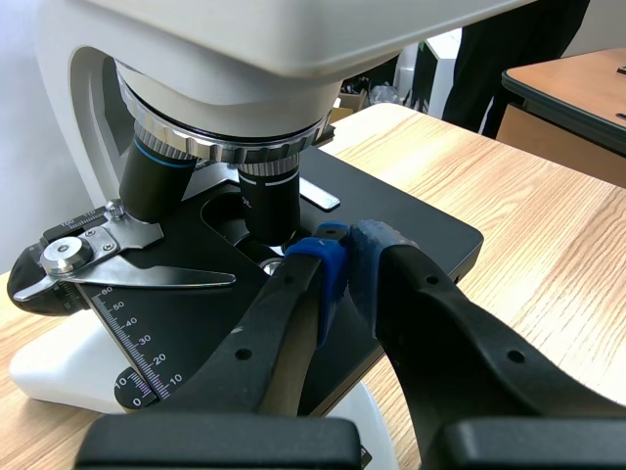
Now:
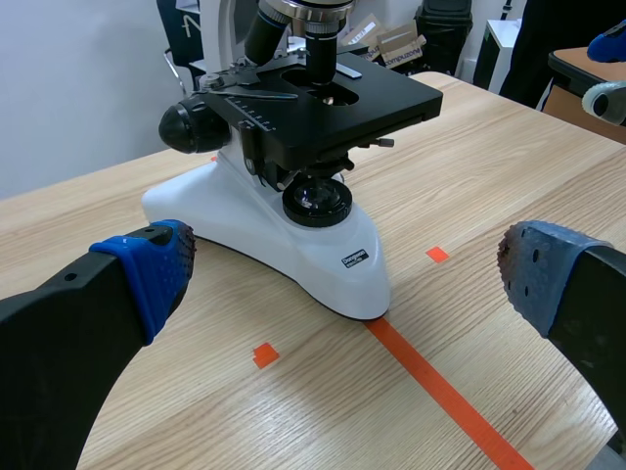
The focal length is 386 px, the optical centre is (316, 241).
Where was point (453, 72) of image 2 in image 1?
[391, 83]
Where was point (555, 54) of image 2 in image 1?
[508, 74]
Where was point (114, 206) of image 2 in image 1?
out of view
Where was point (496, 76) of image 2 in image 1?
[437, 88]
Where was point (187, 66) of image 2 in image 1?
hidden
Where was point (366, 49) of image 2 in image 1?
[332, 131]
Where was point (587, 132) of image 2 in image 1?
[571, 171]
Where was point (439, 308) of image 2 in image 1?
out of view
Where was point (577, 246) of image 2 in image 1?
on the gripper
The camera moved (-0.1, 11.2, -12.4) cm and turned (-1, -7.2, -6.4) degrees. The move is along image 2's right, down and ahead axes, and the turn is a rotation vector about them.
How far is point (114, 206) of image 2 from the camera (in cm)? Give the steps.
In image 1: out of view, so can't triangulate
Estimated depth ≈ 48.3 cm
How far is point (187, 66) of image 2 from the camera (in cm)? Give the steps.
In image 1: hidden, so can't triangulate
Estimated depth ≈ 124.4 cm
